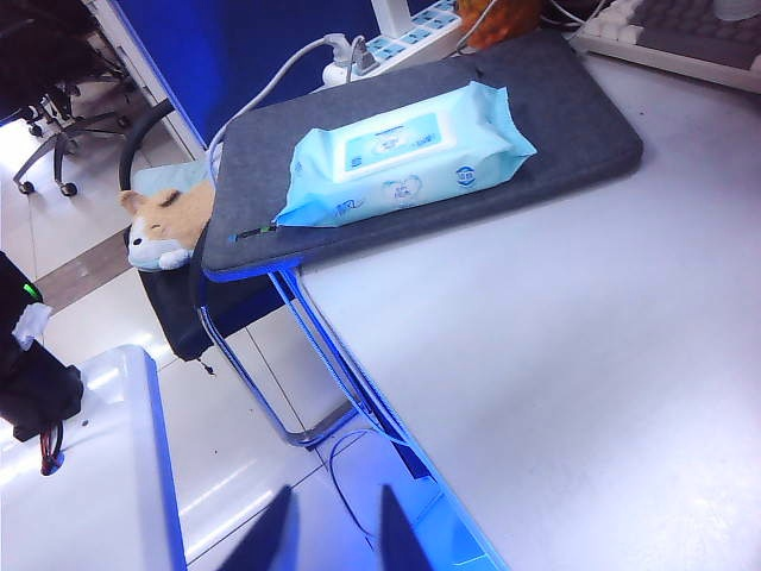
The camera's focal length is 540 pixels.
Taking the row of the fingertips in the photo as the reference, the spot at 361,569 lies below it.
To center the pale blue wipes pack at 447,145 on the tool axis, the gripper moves 5 cm right and 6 cm down.
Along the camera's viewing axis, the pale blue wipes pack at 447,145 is 47 cm out.
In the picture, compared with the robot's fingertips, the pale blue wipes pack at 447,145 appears higher.
